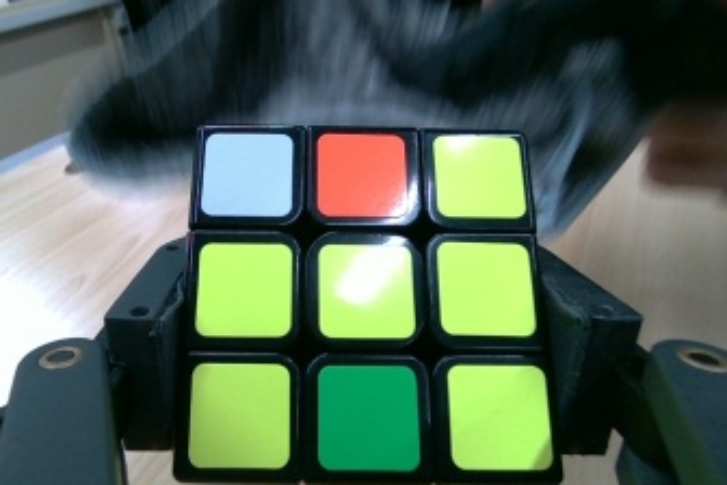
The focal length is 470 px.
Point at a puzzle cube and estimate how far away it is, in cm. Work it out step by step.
Location: (366, 304)
Edge pixels: (187, 305), (539, 305)
Size in the image = 539 - 187 = 352 px
True size ≈ 5.6 cm
Distance = focal length * true size / size in the image = 470 * 5.6 / 352 = 7.5 cm
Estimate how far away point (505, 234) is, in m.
0.08
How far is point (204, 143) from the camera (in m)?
0.08
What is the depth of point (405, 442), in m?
0.07
